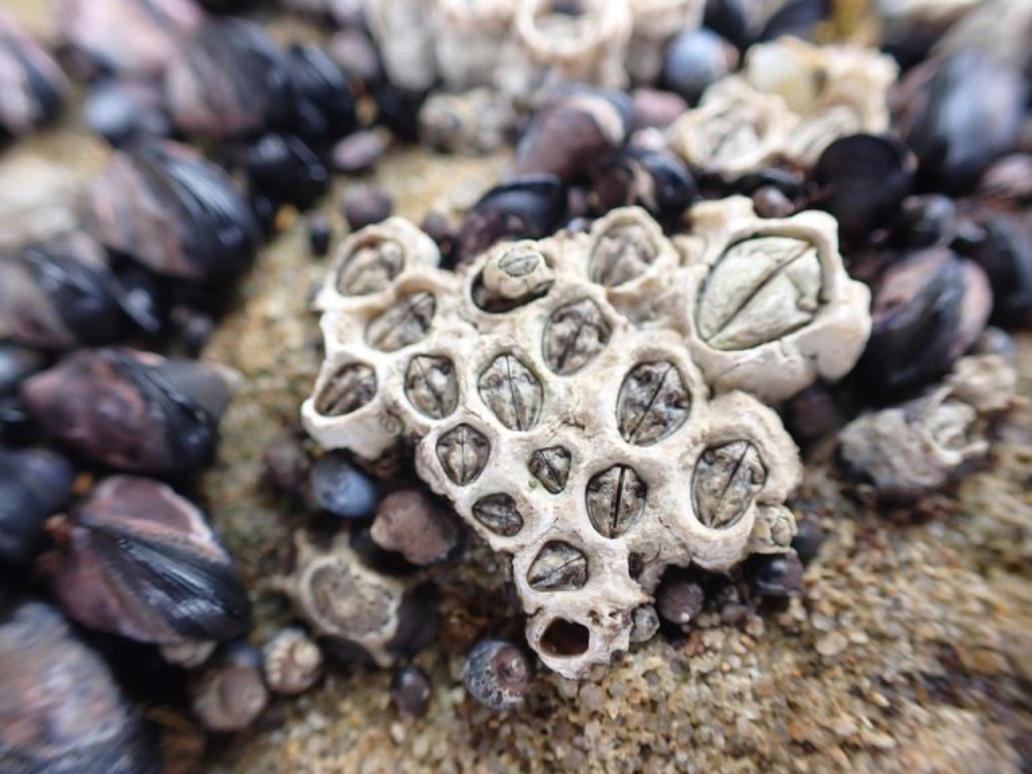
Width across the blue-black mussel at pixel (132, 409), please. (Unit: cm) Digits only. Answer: 0.9
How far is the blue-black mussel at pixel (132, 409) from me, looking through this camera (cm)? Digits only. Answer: 7.1
